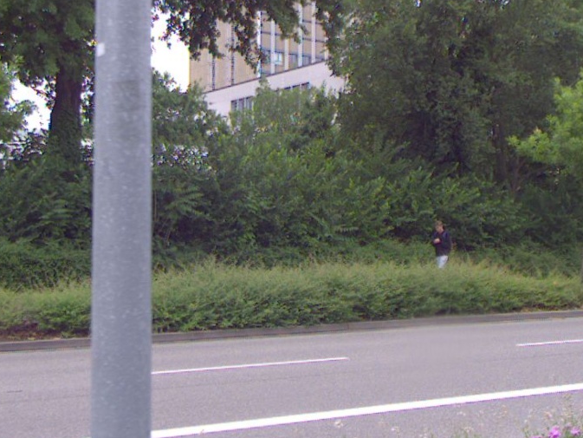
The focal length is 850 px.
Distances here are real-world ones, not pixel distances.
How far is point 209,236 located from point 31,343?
963 centimetres

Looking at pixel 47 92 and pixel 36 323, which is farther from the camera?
pixel 47 92

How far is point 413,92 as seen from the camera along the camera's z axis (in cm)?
2808

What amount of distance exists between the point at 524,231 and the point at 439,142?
4986 mm

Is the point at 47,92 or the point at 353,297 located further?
the point at 47,92

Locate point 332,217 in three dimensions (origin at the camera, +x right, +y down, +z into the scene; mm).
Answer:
(1103, -46, 23874)

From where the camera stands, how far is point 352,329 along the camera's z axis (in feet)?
45.8

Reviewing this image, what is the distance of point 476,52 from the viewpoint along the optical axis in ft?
92.4

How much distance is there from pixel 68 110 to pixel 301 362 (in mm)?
14698

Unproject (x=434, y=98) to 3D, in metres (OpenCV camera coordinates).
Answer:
(4.69, -3.83, 28.80)

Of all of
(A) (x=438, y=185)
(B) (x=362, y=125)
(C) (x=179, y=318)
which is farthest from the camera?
(B) (x=362, y=125)

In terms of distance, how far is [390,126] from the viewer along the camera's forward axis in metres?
29.0

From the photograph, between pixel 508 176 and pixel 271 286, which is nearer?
pixel 271 286

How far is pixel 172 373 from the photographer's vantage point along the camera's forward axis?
931 cm

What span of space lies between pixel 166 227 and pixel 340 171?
6178mm

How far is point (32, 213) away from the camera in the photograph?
64.5ft

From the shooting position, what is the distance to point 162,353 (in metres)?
10.9

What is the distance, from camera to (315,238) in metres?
22.9

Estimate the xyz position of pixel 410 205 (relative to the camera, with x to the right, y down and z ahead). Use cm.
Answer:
(343, -35, 2531)

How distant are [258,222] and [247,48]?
4776 millimetres

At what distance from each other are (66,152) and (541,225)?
16241 mm

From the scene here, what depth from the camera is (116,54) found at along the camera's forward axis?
2.71 meters

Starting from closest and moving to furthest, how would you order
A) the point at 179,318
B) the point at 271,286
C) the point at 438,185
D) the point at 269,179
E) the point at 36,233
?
the point at 179,318 < the point at 271,286 < the point at 36,233 < the point at 269,179 < the point at 438,185
